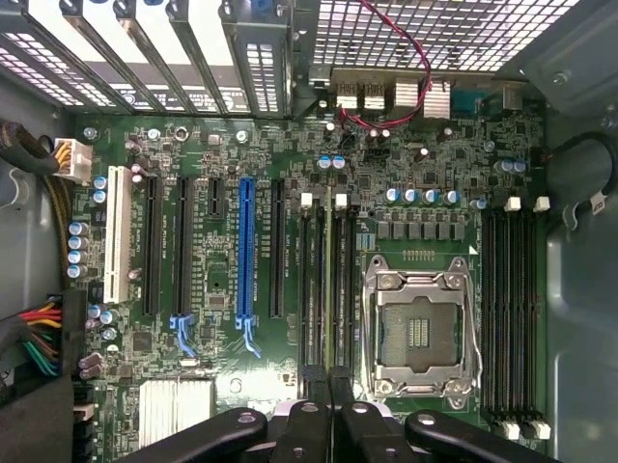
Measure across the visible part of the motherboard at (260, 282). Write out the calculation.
True size ~ 30.6 cm
Edge pixels: (84, 288), (541, 275)
Size in pixels = sqrt((541 - 84)**2 + (288 - 275)**2) = 457 px
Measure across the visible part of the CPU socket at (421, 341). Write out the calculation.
True size ~ 8.3 cm
Edge pixels: (420, 395), (424, 270)
Size in pixels = sqrt((424 - 420)**2 + (395 - 270)**2) = 125 px
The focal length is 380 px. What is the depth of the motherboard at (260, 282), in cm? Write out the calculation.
Distance = focal length * true size / size in pixels = 380 * 30.6 / 457 = 25.4 cm
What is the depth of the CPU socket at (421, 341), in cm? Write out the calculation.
Distance = focal length * true size / size in pixels = 380 * 8.3 / 125 = 25.2 cm
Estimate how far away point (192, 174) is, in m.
0.254
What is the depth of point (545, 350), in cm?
26.1
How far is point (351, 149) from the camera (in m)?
0.259
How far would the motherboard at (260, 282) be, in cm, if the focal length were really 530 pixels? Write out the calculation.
Distance = focal length * true size / size in pixels = 530 * 30.6 / 457 = 35.5 cm
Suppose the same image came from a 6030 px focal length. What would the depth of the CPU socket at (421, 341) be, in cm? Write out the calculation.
Distance = focal length * true size / size in pixels = 6030 * 8.3 / 125 = 400.4 cm
